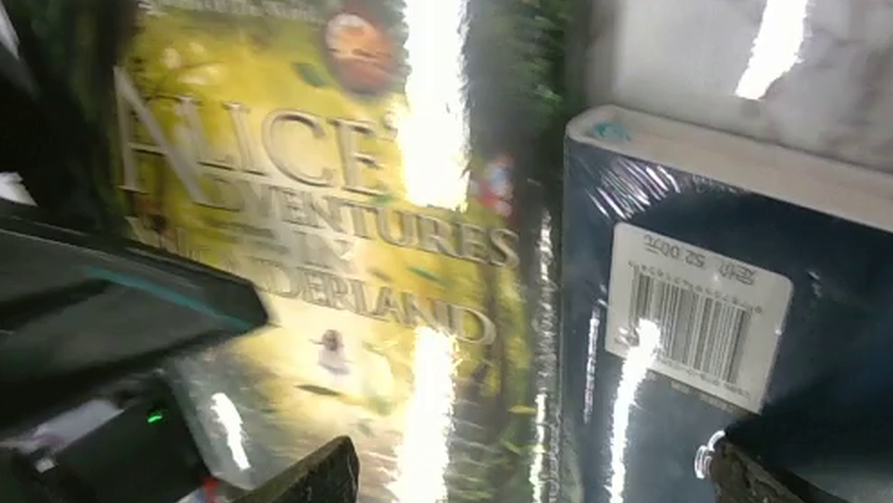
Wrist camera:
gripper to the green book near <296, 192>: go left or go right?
left
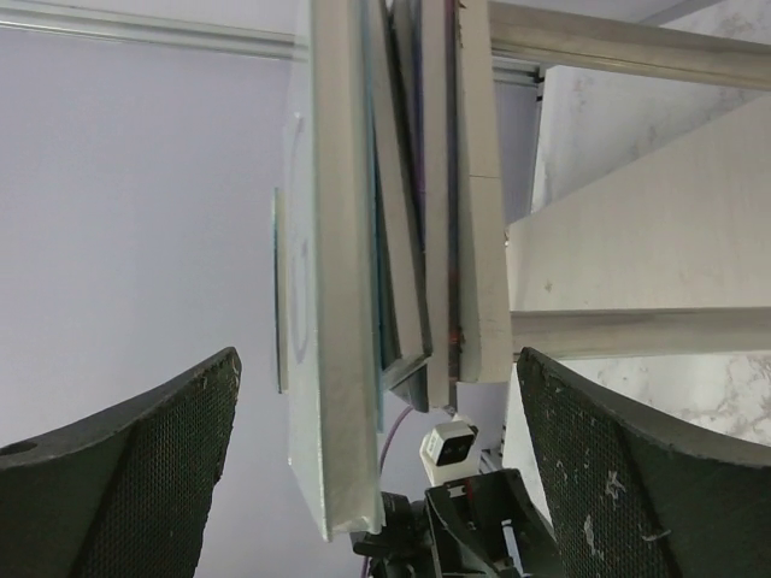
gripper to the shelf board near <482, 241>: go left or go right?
right
